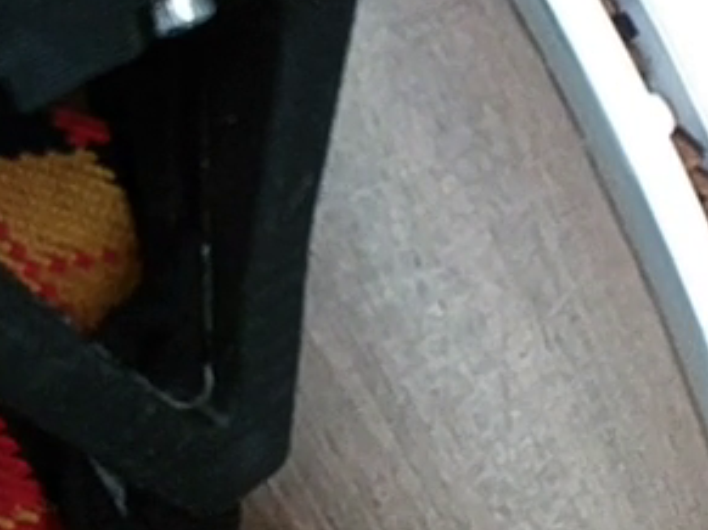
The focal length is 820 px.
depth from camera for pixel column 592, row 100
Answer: Depth: 13.0 centimeters.
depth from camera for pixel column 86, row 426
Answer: Depth: 7.8 centimeters.
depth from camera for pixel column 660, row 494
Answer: Depth: 12.9 centimeters.
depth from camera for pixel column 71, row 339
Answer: Depth: 7.2 centimeters.
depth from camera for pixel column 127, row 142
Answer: Depth: 9.2 centimeters.
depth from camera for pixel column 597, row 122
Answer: Depth: 13.0 centimeters.
